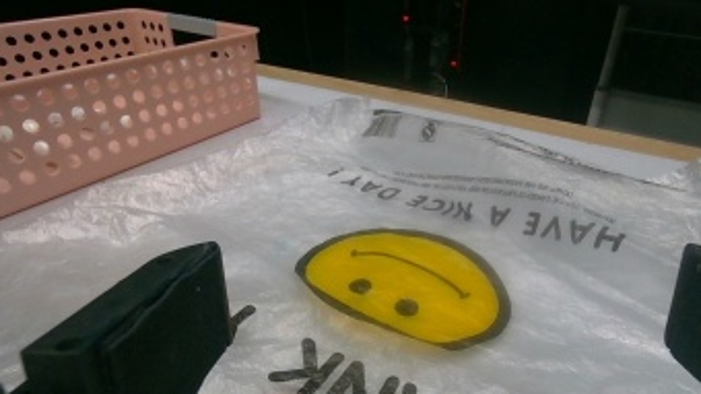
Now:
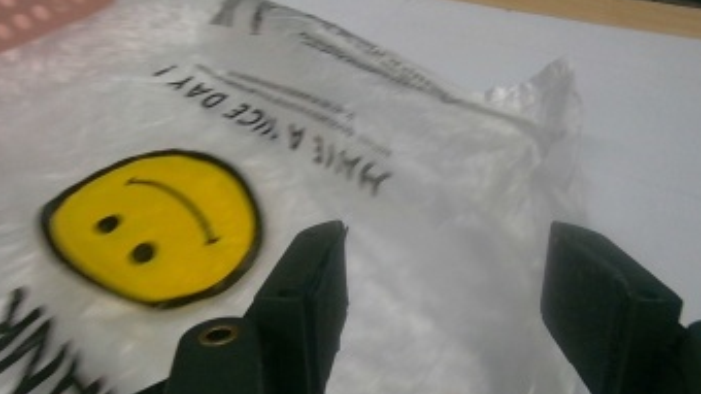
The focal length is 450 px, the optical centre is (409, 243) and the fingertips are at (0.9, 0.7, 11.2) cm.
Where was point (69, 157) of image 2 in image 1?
[278, 238]
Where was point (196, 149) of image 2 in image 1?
[400, 228]
